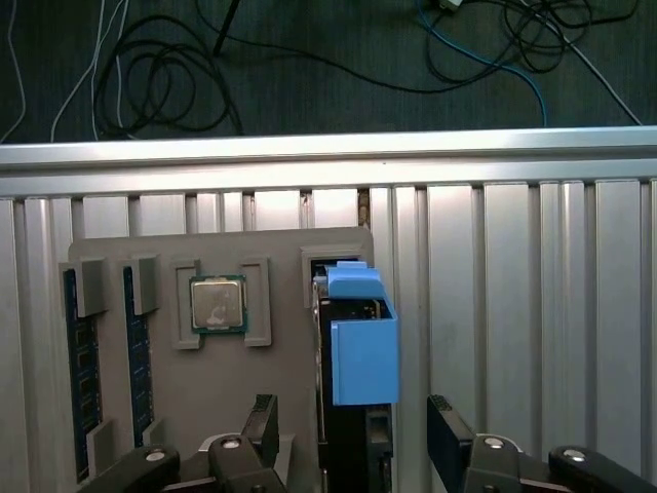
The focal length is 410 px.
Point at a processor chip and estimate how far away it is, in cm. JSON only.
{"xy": [218, 297], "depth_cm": 26.2}
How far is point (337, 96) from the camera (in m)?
1.115
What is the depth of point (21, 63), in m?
1.114
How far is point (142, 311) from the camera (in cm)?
25.2
